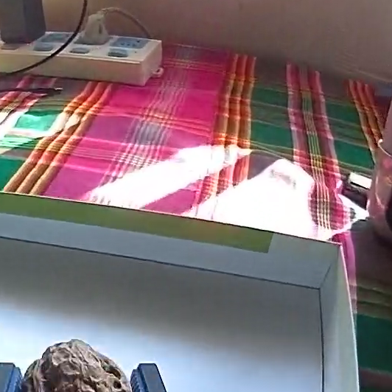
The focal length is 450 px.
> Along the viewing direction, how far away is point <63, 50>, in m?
0.436 metres
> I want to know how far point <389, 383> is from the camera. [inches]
8.1 inches
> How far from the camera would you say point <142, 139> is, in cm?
34.7 centimetres
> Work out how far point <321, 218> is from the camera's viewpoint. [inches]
11.9 inches
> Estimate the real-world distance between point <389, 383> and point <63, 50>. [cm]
40.7 centimetres
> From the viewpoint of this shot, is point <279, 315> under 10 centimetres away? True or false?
False
